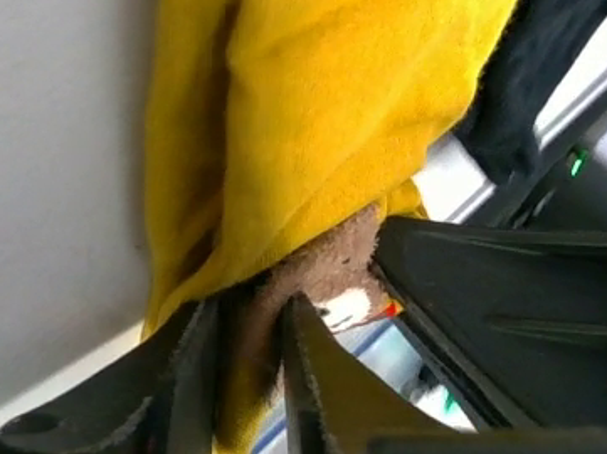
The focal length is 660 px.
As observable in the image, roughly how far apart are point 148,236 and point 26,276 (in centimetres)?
2.4

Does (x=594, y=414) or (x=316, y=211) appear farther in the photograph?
(x=594, y=414)

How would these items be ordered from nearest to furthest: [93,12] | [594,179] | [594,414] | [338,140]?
1. [93,12]
2. [338,140]
3. [594,414]
4. [594,179]

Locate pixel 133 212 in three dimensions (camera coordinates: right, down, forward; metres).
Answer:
(-0.029, -0.002, 0.111)

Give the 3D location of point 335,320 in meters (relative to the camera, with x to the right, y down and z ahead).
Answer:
(0.008, 0.023, 0.160)

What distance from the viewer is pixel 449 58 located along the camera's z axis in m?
0.121

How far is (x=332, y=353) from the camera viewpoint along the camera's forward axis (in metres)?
0.102

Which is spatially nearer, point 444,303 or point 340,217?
point 340,217

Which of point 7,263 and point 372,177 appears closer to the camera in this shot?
point 7,263

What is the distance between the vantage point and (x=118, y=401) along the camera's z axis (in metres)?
0.082

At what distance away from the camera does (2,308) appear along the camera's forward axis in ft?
0.332

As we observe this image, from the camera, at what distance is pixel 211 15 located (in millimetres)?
85

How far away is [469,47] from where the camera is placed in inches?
4.86

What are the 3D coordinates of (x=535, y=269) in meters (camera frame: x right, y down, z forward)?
(0.059, 0.011, 0.170)

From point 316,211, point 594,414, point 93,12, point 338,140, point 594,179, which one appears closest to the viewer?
point 93,12

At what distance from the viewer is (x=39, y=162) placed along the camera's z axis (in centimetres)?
8.6

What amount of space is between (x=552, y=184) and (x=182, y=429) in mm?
338

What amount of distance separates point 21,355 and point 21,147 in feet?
0.161

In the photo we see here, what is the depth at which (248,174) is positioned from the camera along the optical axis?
10.3cm

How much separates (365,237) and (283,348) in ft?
0.141

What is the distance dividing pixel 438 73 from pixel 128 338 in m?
0.085

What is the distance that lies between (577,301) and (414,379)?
65.1 cm

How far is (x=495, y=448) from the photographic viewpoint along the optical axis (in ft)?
0.109
